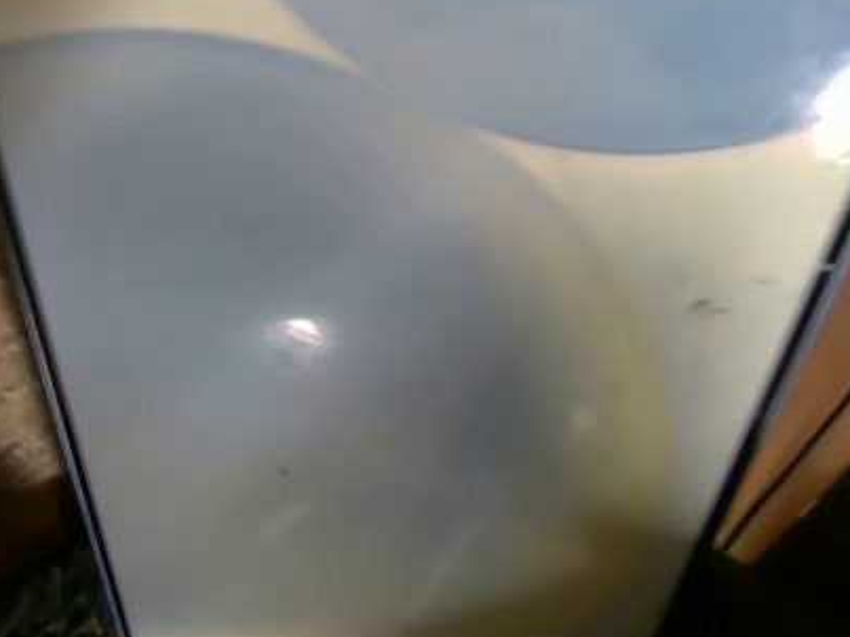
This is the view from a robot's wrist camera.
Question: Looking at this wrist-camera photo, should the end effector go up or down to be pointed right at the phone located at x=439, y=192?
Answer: up

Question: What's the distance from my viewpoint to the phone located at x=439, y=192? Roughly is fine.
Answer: 3 inches

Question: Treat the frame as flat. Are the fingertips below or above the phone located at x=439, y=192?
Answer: below

